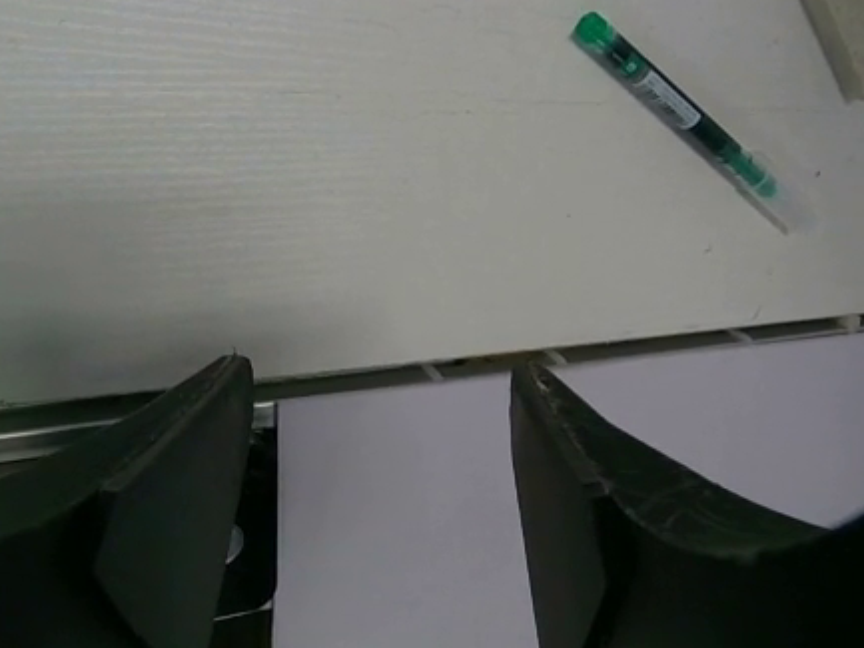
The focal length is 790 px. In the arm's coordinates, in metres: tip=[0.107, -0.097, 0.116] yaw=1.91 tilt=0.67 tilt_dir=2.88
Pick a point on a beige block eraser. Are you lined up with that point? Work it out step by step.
Beige block eraser: pixel (851, 26)
Spot straight below the gripper: (249, 232)
Error right in the picture ≈ 0.227 m
Error up in the picture ≈ 0.059 m
Picture right, in the arm's axes = (cos(yaw), sin(yaw)) = (cos(1.91), sin(1.91)) = (-0.333, 0.943)
Picture up, in the arm's axes = (-sin(yaw), cos(yaw)) = (-0.943, -0.333)
Move = error right * picture right + error up * picture up = 0.227 * (-0.333, 0.943) + 0.059 * (-0.943, -0.333) = (-0.131, 0.194) m
Goal = tip + move = (0.107, -0.097) + (-0.131, 0.194) = (-0.024, 0.097) m
Distance to move = sqrt((-0.131)^2 + 0.194^2) = 0.234 m
Lined up (within 0.02 m)? 0.234 >= 0.02, so no
